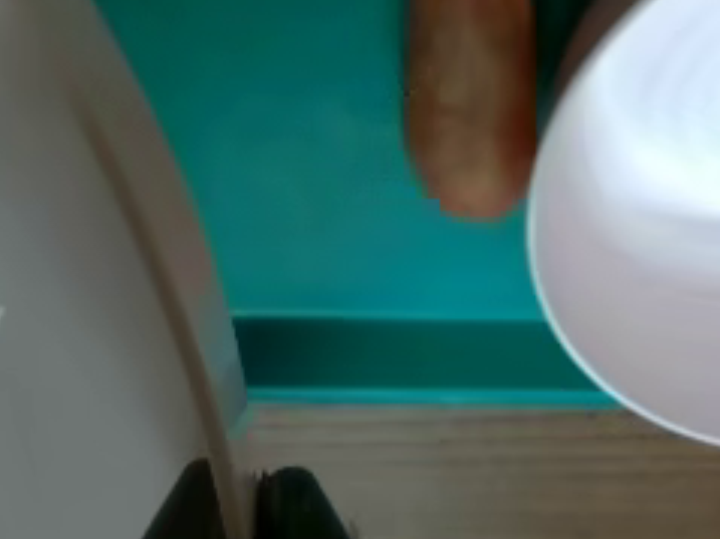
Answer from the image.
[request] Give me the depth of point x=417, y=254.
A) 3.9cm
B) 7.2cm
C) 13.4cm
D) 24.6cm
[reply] D
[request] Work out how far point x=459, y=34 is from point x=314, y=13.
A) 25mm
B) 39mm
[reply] B
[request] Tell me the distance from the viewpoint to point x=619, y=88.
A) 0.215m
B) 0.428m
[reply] A
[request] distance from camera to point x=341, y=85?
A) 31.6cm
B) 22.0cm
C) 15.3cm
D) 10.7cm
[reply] B
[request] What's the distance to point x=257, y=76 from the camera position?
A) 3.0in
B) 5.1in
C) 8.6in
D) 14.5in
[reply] C
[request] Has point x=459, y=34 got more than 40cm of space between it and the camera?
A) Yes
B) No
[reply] B
